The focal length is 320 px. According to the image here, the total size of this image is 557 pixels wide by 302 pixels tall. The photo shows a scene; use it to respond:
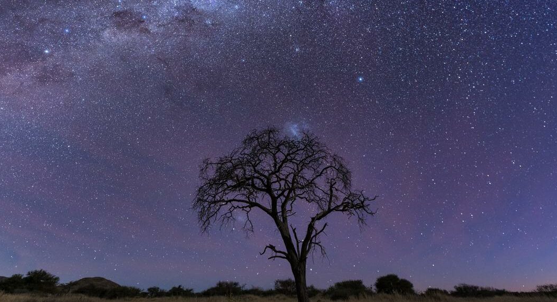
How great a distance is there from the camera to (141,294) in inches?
1386

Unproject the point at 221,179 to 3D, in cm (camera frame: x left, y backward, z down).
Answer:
(259, -1479, 136)

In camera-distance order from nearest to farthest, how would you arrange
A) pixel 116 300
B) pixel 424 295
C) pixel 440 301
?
1. pixel 440 301
2. pixel 424 295
3. pixel 116 300

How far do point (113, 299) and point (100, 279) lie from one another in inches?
872

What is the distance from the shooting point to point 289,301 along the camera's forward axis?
20690 millimetres

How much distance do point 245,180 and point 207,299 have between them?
360 inches

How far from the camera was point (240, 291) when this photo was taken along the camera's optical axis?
3659 cm

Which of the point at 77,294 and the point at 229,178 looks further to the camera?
the point at 77,294

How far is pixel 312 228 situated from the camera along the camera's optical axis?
13.7 meters

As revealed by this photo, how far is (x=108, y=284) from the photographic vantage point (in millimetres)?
42577

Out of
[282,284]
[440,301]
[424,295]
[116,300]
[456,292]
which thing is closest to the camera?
[440,301]

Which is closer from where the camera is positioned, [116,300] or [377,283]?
[116,300]

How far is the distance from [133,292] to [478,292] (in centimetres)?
3501

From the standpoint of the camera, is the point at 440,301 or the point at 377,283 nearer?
the point at 440,301

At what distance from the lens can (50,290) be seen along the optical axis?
33502 mm

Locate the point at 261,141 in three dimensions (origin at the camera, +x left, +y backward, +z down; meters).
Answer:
(0.77, -15.23, -0.40)

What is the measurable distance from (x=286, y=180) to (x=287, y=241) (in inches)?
107

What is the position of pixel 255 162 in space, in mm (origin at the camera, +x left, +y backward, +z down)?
(1067, -14796, 582)

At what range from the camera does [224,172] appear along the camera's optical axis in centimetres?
1480

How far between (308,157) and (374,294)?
16.1 meters

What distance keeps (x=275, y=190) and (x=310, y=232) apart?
8.10 feet

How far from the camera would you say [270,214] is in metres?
14.2

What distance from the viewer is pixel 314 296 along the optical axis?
1084 inches
